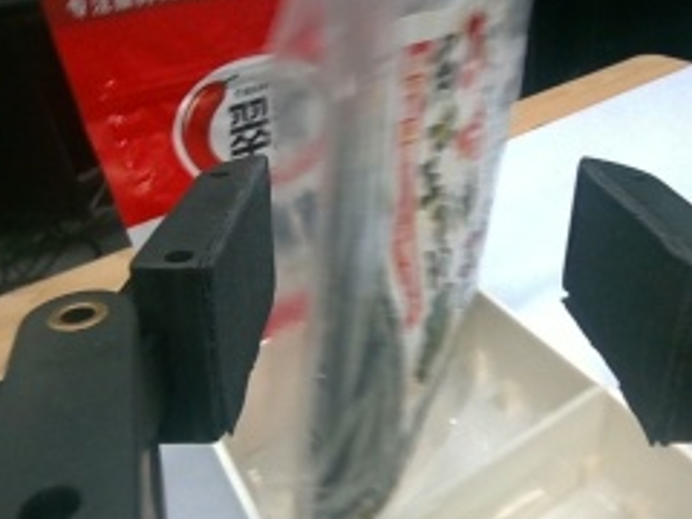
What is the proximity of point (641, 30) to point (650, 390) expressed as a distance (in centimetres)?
148.3

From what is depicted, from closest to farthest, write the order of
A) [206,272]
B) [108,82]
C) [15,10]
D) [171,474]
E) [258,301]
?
[206,272]
[258,301]
[108,82]
[171,474]
[15,10]

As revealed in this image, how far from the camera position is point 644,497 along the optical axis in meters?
0.244

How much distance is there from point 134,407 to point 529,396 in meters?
0.259

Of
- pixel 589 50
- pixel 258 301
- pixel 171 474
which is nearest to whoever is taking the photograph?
pixel 258 301

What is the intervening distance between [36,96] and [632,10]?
1451 millimetres

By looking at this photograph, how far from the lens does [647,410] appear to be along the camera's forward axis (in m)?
0.085

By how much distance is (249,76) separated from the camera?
0.988 ft

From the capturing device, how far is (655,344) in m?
0.082

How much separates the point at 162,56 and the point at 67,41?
0.131 feet

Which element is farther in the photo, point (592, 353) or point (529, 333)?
point (592, 353)

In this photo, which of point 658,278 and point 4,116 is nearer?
point 658,278

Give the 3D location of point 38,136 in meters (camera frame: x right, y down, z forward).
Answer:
(-0.792, -0.319, 1.653)

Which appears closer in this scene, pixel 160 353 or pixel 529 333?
pixel 160 353

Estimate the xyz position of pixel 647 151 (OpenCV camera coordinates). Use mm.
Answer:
(260, -93, 520)

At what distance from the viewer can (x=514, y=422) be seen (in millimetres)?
297

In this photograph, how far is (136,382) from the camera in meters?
0.069

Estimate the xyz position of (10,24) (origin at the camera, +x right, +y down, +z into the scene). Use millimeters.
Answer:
(-503, -354, 953)

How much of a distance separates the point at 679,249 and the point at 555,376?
21.1cm

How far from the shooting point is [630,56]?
138.9 centimetres

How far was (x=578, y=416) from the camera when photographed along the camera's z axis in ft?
0.804

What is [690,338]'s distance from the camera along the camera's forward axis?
3.01 inches

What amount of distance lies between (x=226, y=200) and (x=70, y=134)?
1.833 metres
